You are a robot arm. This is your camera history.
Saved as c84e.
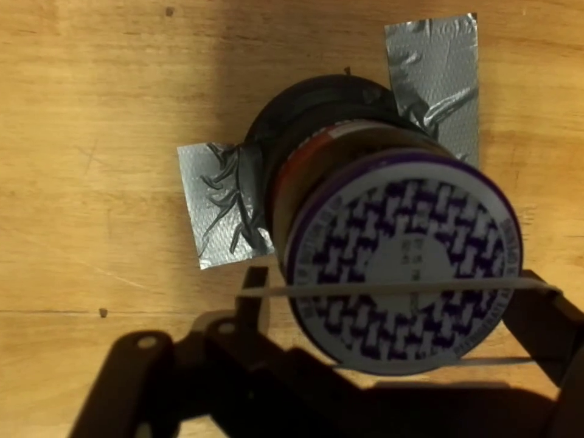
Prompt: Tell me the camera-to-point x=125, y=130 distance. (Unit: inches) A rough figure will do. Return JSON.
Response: {"estimate_in": 9}

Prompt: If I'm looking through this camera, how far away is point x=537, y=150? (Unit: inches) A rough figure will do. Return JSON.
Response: {"estimate_in": 10}

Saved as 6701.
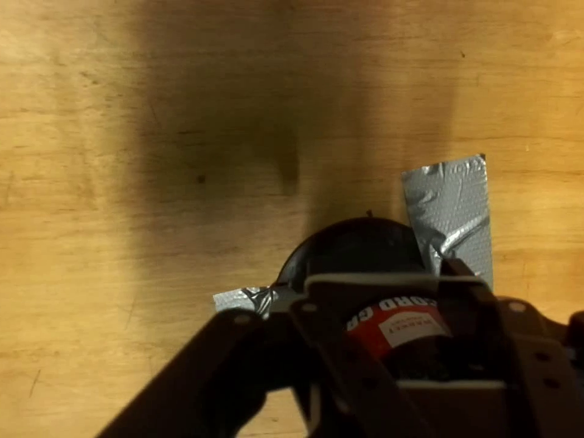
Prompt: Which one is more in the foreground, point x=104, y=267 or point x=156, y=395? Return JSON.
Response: {"estimate": "point x=156, y=395"}

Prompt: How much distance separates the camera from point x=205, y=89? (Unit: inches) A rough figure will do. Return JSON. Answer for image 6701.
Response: {"estimate_in": 9}

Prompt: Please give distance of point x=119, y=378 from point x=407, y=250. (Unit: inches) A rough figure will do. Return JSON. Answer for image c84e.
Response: {"estimate_in": 3}

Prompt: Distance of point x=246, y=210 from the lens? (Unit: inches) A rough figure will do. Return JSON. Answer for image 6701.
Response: {"estimate_in": 9}

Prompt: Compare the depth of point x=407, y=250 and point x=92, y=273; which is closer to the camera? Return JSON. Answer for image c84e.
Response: {"estimate": "point x=407, y=250"}

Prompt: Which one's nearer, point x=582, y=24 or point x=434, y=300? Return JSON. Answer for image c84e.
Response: {"estimate": "point x=434, y=300"}

